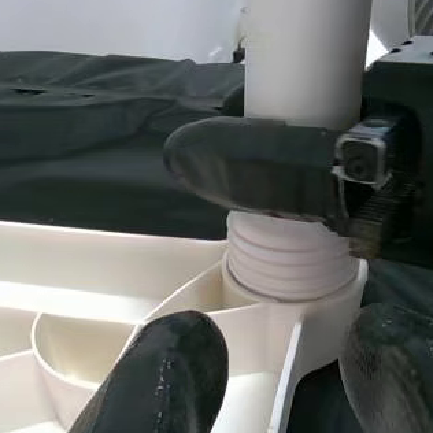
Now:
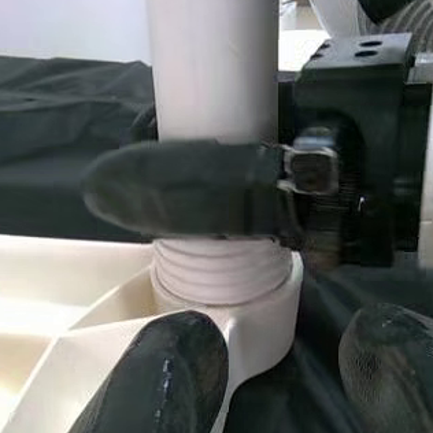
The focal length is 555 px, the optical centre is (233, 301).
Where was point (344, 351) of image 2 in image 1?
on the gripper
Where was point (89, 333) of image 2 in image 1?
hidden
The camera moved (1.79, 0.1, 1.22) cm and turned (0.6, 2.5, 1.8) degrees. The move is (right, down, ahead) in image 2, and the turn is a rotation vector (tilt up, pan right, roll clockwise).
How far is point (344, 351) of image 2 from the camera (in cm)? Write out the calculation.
Same point in image 1: it moves with the camera, so can't triangulate
Estimated depth: about 9.7 cm
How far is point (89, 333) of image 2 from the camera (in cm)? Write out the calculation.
Same point in image 1: hidden, so can't triangulate
Estimated depth: about 16.8 cm
